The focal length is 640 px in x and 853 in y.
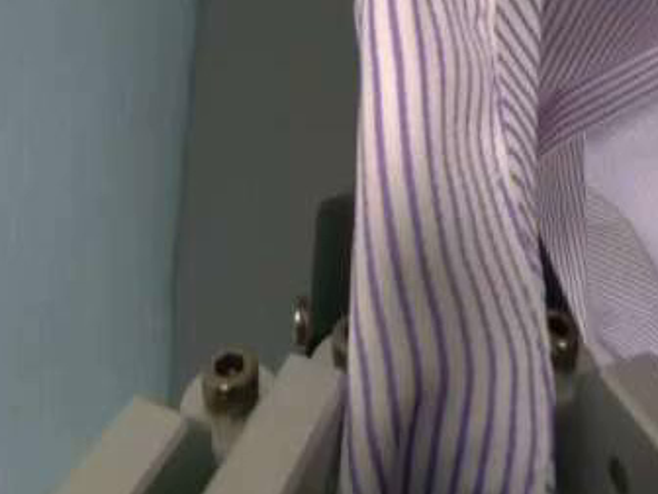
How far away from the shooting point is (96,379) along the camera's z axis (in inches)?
22.08

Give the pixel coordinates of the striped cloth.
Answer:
(439, 306)

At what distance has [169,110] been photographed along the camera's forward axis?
65.4cm

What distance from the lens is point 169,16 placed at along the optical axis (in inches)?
25.85

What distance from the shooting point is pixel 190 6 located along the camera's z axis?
692 mm

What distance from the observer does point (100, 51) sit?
572 millimetres

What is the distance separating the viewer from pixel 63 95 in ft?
1.754

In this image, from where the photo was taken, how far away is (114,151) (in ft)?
1.931

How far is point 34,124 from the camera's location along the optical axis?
508 mm
